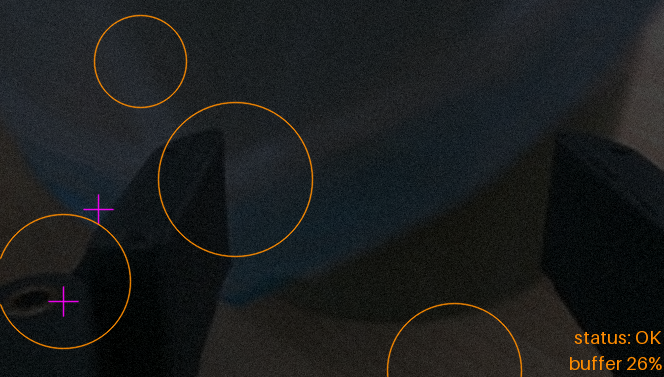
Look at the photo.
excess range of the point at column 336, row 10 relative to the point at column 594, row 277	63mm
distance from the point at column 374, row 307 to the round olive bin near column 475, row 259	38mm
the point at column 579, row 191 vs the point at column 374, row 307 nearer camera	The point at column 579, row 191
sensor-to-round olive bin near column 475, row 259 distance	206mm
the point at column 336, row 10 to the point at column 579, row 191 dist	82mm
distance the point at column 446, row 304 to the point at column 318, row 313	45mm
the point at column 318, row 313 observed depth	232mm
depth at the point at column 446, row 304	218mm
